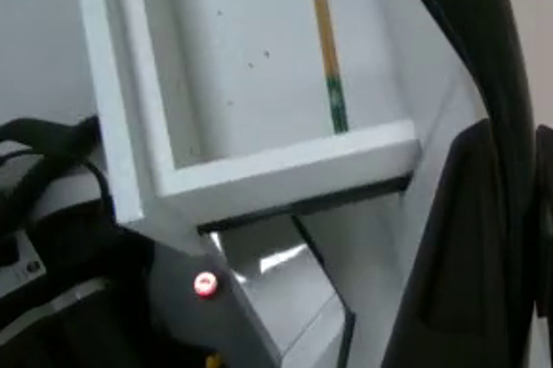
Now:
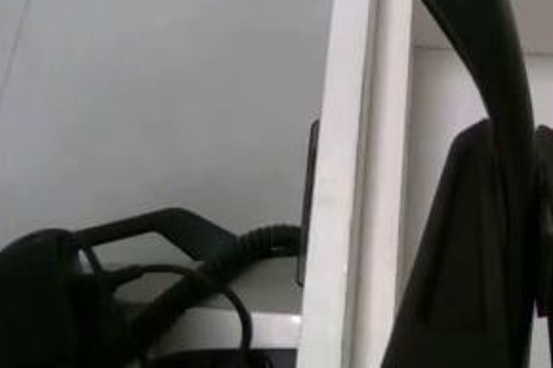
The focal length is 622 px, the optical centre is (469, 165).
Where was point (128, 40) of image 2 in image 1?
out of view
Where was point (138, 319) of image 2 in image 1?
[13, 194]
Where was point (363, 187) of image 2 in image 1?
[114, 4]
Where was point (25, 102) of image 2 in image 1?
out of view
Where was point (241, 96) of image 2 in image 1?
[57, 39]
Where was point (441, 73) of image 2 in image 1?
out of view
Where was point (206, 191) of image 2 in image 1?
hidden
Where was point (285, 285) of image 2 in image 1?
hidden
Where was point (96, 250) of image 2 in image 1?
out of view
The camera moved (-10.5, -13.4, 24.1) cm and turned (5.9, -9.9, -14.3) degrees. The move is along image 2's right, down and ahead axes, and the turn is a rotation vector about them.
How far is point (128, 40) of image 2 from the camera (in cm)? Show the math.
In image 1: out of view, so can't triangulate
Estimated depth ≈ 87.2 cm
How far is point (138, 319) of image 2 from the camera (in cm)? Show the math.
In image 1: (13, 194)
Lens distortion: small
Corrected for the turn = (13, 194) rotated by (-5.9, 9.9, 14.3) degrees = (158, 162)
Disparity in y = 162 - 319 = -157 px
Pixels from centre = 162 - 165 = -3 px
Depth = (focal length · move down - pixels from centre · move ahead) / disparity = (622 · (-13.4) - (-3) · 24.1) / (-157) = (-8334.8 - (-72.3)) / (-157) = -8262.5 / (-157) = 52.6 cm
